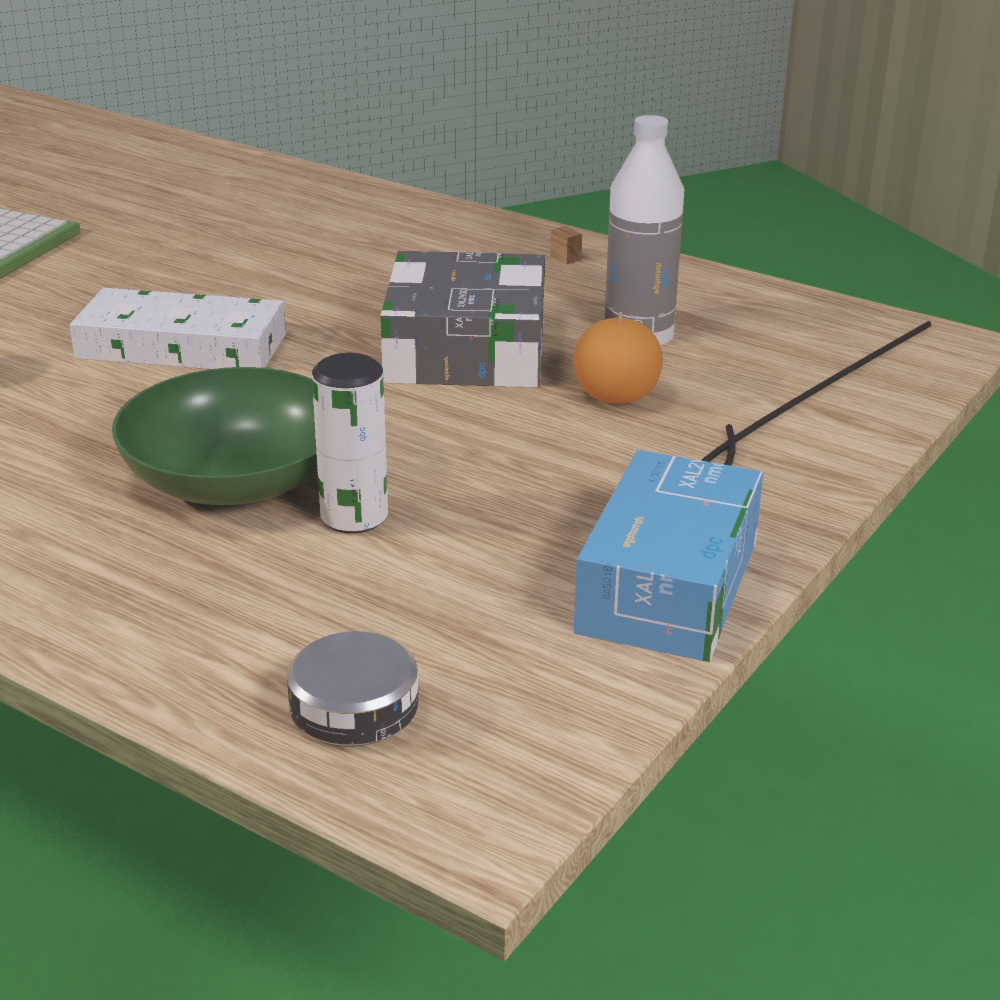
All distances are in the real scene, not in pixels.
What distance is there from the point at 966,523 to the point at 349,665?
209.4 centimetres

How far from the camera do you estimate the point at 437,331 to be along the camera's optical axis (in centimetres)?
141.4

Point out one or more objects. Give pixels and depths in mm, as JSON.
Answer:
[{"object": "bottle", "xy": [645, 233], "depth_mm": 1450}]

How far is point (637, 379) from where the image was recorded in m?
1.374

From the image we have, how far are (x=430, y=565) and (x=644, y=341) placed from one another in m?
0.318

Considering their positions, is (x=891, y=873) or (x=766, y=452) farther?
(x=891, y=873)

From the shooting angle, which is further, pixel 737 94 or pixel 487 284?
pixel 737 94

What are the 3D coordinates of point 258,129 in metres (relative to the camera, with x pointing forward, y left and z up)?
(3.817, 0.584, 0.896)

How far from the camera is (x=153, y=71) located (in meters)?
3.636

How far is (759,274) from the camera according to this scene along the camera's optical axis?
1.663 m

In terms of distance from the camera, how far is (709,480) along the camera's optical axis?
117.3 cm

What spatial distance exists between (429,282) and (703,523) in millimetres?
461

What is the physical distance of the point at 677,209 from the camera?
145.2 centimetres

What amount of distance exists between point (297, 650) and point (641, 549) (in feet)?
0.817

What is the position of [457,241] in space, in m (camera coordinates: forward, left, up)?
(1.734, 0.047, 0.284)

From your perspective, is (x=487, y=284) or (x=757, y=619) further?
(x=487, y=284)

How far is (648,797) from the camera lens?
225.6 centimetres

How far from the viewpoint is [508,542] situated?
121.8 centimetres
